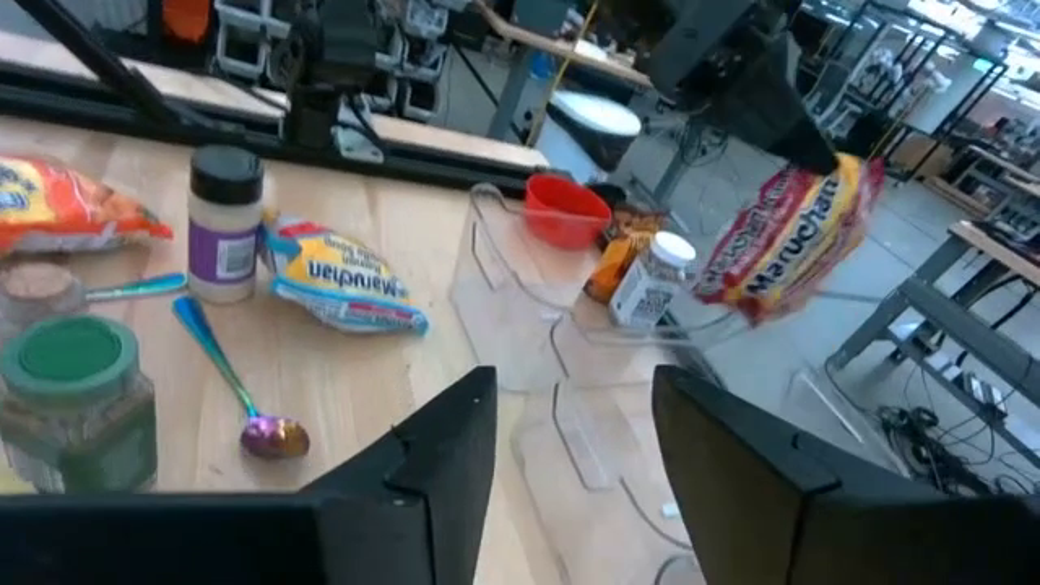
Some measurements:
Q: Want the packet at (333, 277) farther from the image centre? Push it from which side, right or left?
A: right
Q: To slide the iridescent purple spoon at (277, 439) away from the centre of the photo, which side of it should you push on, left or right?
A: right
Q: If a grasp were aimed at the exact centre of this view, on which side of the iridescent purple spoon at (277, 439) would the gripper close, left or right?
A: right
